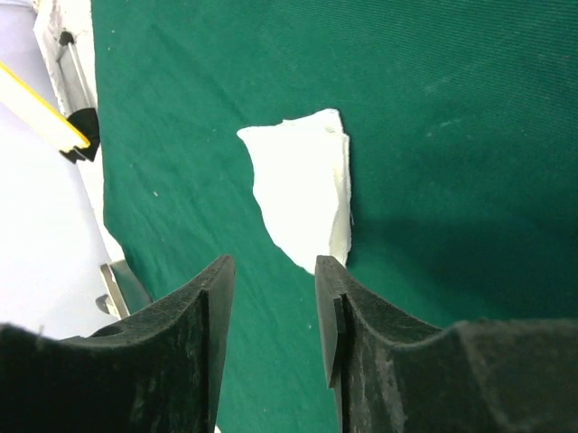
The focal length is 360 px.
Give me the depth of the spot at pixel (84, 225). around 79.9 centimetres
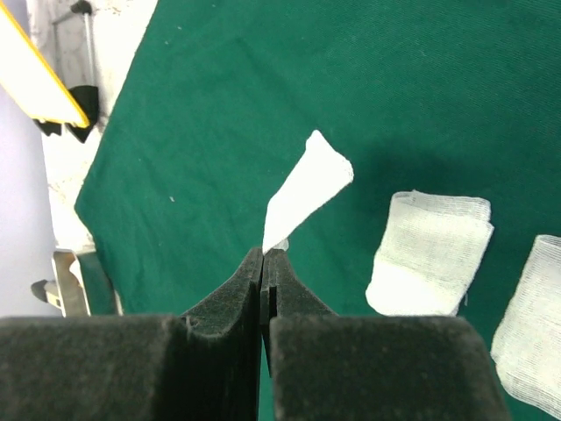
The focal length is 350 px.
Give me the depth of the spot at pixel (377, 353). around 3.2 centimetres
